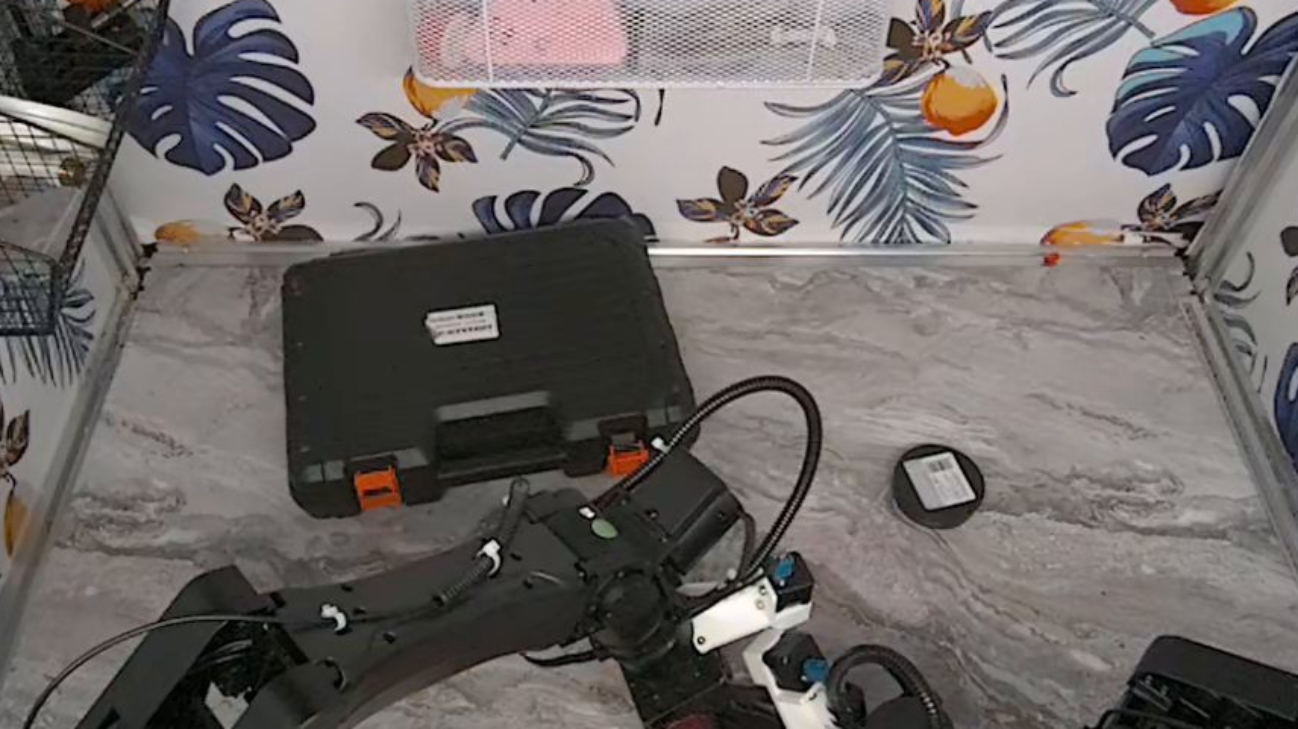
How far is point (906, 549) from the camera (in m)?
1.02
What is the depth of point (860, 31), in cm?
90.3
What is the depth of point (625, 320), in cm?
109.0
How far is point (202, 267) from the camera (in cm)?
124.2
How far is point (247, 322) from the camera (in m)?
1.18
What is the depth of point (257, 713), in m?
0.47
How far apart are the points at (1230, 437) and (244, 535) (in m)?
0.94
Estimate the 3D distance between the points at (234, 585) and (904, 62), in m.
0.84
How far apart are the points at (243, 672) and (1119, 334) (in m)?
0.98
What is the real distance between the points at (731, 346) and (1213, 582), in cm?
48.9
